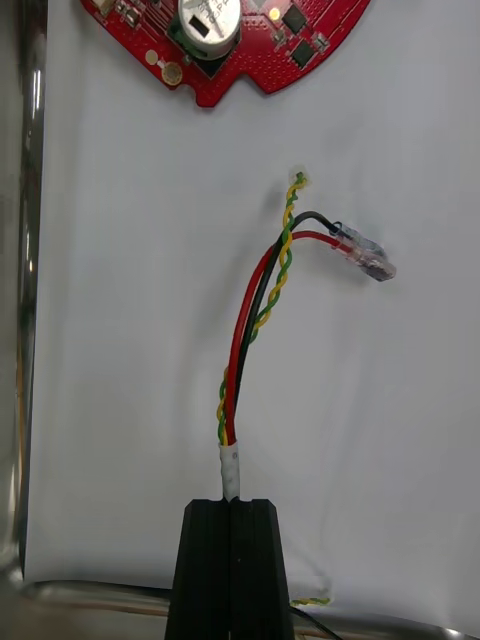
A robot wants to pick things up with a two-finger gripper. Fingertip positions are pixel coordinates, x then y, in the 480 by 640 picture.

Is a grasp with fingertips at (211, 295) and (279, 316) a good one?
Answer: Yes

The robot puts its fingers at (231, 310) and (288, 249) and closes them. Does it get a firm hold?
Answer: No

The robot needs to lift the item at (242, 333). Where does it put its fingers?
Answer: [[222, 261], [295, 299]]

